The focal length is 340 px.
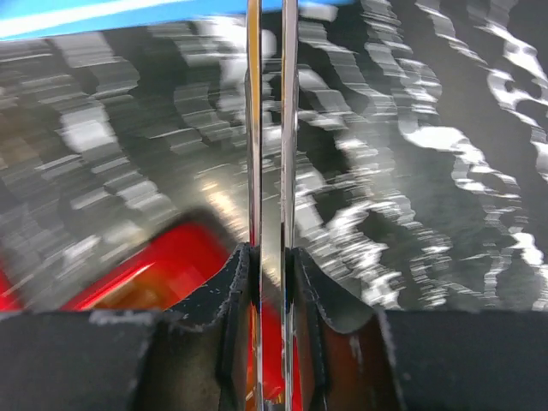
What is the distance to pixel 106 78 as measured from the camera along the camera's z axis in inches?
9.21

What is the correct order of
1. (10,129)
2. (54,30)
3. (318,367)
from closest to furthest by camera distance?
(318,367)
(54,30)
(10,129)

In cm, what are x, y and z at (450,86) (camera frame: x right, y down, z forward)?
(10.9, -7.7, 20.8)

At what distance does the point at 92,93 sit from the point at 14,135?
0.078 metres

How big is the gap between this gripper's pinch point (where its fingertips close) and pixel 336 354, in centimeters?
10.2

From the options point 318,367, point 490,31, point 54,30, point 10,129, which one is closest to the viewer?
point 318,367

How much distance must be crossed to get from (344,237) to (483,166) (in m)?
0.105

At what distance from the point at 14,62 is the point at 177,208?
0.154m

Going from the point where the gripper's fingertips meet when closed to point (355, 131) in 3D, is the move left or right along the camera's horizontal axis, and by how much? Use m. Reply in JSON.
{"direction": "right", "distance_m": 0.054}

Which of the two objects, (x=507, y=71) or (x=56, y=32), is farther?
(x=56, y=32)

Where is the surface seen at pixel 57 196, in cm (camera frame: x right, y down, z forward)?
(-18.0, -1.0, 27.2)

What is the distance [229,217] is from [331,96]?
116mm

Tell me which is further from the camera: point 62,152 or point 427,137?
point 62,152

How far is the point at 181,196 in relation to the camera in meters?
0.258

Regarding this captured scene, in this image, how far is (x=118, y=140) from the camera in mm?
249

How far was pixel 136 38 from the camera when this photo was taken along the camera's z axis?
8.75 inches

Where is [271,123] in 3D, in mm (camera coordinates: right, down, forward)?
(-4, -59, 230)

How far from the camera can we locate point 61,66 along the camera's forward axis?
23.5cm

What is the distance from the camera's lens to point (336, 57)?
211 mm

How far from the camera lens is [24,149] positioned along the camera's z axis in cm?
26.1

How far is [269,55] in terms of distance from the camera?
215 millimetres

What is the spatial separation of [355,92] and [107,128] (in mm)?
180

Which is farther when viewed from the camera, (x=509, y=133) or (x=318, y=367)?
(x=509, y=133)

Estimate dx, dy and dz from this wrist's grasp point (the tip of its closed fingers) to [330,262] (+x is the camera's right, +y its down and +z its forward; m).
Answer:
(0.043, 0.022, 0.112)

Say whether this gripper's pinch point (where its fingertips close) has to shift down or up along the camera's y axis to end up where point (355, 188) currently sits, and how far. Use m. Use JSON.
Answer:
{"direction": "up", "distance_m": 0.034}

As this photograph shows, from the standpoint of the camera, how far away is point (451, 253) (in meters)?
0.246

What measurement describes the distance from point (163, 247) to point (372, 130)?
0.177 m
